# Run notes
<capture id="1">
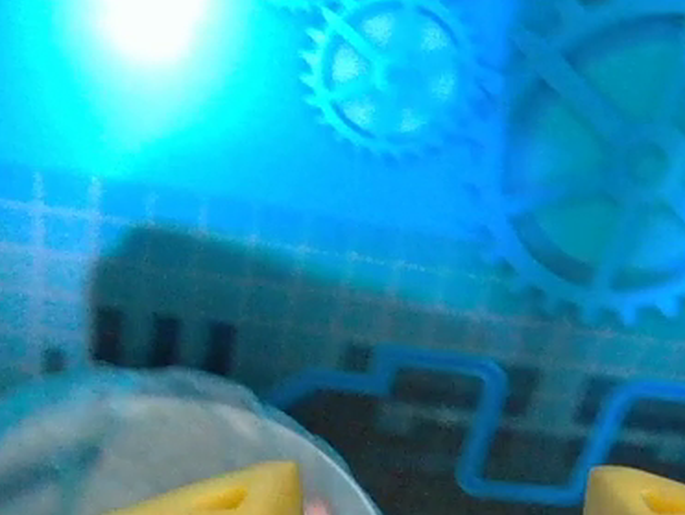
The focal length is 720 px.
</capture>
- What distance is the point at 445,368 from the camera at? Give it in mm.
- 608 mm
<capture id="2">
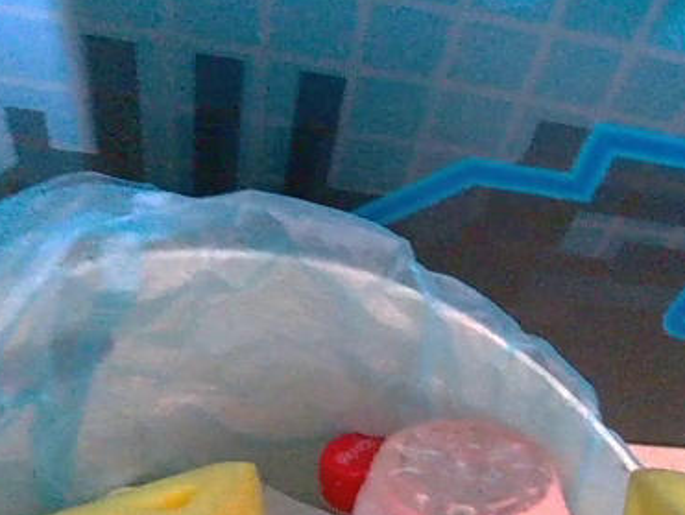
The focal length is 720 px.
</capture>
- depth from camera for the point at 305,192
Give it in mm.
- 361 mm
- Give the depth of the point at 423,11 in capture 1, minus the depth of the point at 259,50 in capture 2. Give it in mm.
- 174 mm
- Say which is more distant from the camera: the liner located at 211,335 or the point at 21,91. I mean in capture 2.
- The point at 21,91
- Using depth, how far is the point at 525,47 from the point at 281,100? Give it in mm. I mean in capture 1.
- 173 mm
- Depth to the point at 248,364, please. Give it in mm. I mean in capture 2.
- 265 mm
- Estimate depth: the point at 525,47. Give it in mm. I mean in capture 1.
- 484 mm
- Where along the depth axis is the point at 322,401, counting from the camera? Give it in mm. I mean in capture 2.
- 277 mm
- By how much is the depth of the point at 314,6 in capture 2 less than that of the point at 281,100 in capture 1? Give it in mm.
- 220 mm
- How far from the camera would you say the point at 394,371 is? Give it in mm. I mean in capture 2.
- 249 mm
